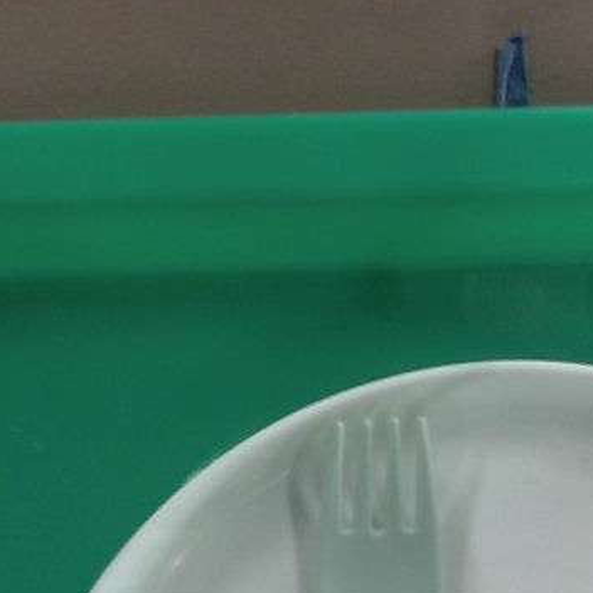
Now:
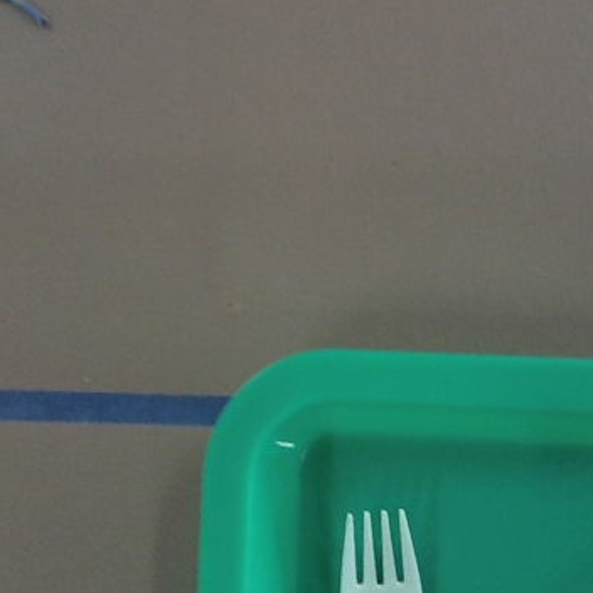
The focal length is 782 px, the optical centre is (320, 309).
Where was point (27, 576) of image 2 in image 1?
out of view
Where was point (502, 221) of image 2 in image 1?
out of view
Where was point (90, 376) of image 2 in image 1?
out of view
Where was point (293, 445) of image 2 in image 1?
out of view
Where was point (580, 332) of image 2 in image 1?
[110, 112]
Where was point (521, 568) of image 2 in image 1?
[31, 459]
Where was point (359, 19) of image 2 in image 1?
out of view
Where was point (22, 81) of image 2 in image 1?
out of view
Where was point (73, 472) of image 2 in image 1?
out of view
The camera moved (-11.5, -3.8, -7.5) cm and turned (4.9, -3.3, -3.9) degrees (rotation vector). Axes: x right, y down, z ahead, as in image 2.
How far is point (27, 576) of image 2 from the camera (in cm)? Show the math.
Same point in image 1: out of view, so can't triangulate
Depth ≈ 25.0 cm
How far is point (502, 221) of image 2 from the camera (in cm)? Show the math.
Same point in image 1: out of view, so can't triangulate
Depth ≈ 25.3 cm
